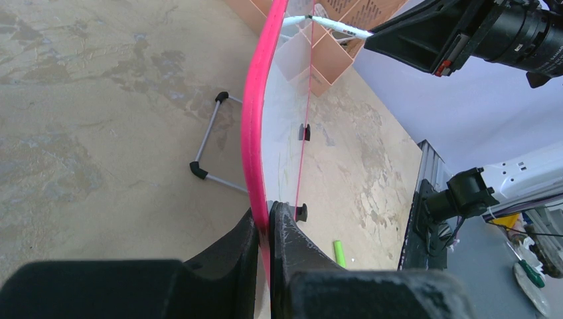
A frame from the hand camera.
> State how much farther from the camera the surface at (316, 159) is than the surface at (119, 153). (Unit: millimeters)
212
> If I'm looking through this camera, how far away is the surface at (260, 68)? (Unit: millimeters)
92
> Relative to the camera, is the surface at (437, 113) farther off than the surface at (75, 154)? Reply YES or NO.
YES
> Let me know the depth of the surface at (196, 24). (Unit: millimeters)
482
